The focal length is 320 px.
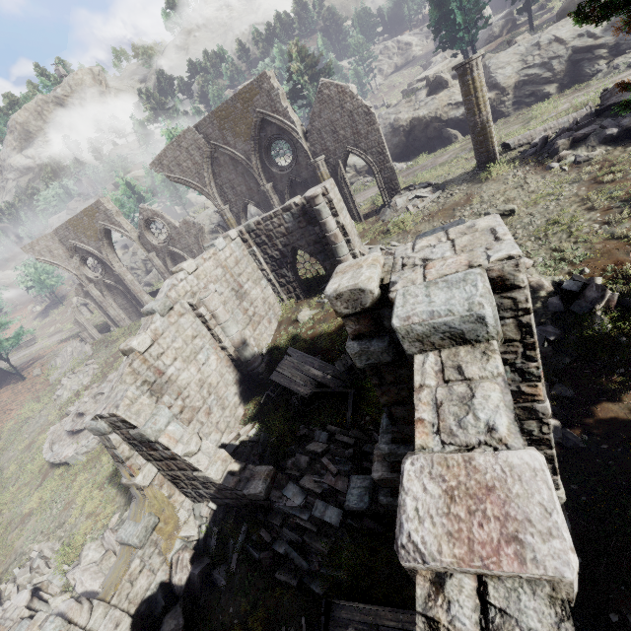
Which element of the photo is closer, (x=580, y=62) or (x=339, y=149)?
(x=339, y=149)

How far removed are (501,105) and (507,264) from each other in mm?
29335

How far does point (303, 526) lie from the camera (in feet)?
25.8

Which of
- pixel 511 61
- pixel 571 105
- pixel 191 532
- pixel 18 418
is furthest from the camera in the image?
pixel 18 418

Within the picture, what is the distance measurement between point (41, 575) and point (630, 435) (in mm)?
18885

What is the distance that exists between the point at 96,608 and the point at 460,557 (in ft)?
32.8

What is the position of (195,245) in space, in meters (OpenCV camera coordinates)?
(-9.32, -5.41, 24.55)

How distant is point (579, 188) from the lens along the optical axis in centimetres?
1157

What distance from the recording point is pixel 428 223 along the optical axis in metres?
15.4

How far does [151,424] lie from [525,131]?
22.7 m

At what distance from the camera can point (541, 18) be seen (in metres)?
42.4

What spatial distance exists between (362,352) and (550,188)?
13.0 m

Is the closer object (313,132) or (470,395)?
(470,395)

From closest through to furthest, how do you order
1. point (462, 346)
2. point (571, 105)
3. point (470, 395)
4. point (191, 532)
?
point (470, 395)
point (462, 346)
point (191, 532)
point (571, 105)

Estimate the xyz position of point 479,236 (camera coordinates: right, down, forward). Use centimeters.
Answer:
(185, -89, 356)

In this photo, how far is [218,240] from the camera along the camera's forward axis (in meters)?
13.9

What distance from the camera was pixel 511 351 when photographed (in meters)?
3.50

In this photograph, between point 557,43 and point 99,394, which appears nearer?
point 99,394

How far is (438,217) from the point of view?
50.2 ft

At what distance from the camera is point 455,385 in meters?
2.28

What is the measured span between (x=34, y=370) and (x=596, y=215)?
42.5m

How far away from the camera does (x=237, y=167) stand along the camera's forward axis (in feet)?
68.1

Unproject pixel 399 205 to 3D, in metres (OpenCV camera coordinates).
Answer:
(4.69, -6.11, 17.55)
